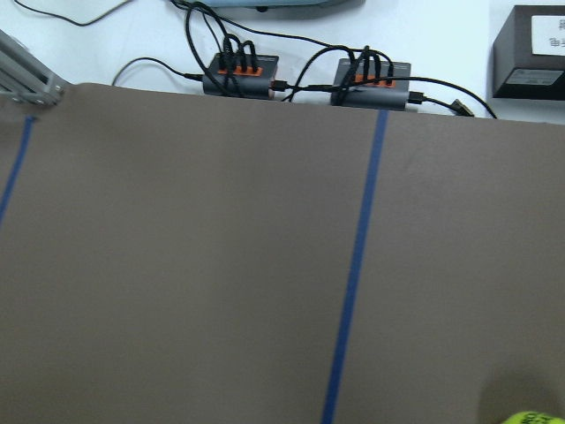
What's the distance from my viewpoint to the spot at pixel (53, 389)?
0.404 m
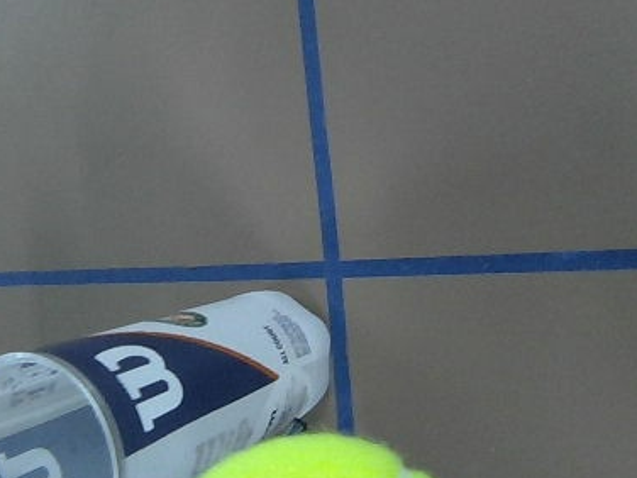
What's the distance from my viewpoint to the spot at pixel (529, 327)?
0.415 m
